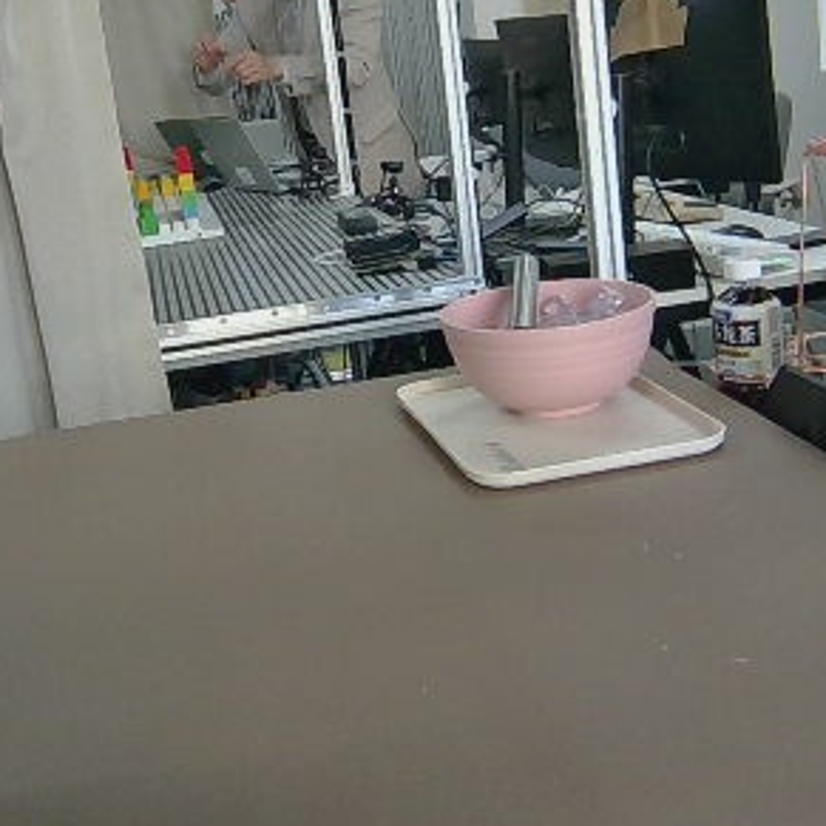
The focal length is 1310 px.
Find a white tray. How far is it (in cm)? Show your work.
Pixel: (500, 447)
Endpoints: (430, 432), (722, 432)
Span in the image = 722 - 430 = 292 px
True span ~ 25.1 cm
Distance = focal length * true span / span in the image = 1310 * 25.1 / 292 = 112.6 cm
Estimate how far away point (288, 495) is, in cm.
109.7
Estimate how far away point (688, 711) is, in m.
0.692
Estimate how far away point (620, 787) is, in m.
0.633
